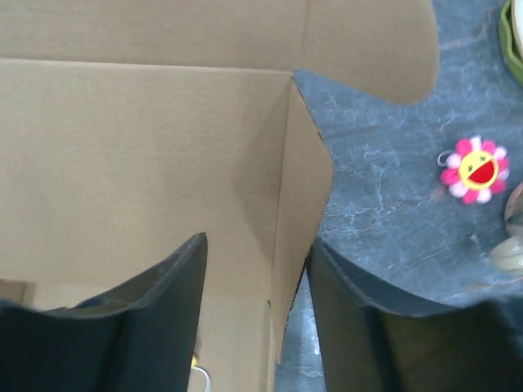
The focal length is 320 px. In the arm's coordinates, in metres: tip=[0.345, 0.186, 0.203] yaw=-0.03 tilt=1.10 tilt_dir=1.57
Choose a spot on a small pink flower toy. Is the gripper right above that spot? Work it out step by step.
Small pink flower toy: at (475, 175)
Spot straight below the gripper: (270, 258)
Offset right in the image ≈ 0.207 m
Offset up in the image ≈ 0.077 m
Image right, in the arm's axes = (cos(yaw), sin(yaw)) = (cos(-0.03), sin(-0.03)) = (1.000, -0.030)
Image up, in the arm's axes = (-sin(yaw), cos(yaw)) = (0.030, 1.000)
Move = offset right × image right + offset up × image up = 0.207 × (1.000, -0.030) + 0.077 × (0.030, 1.000) = (0.209, 0.071) m
New position = tip + move = (0.345, 0.186) + (0.209, 0.071) = (0.554, 0.257) m
Length of the move = √(0.209² + 0.071²) = 0.221 m
Lined up (within 0.02 m)? 0.221 ≥ 0.02, so no
